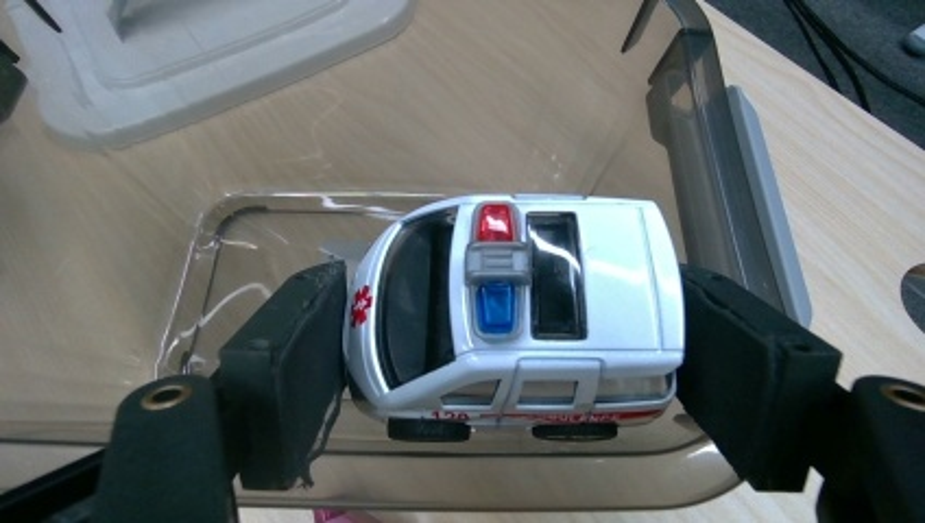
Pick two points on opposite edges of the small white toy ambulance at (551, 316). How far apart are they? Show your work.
Physical size ≈ 5.8 cm
Opposite edges: (347, 320), (681, 315)
Size in pixels = √((681 − 347)² + (320 − 315)²) = 334 px
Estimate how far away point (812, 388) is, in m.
0.07
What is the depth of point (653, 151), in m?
0.15
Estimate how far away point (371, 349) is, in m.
0.08
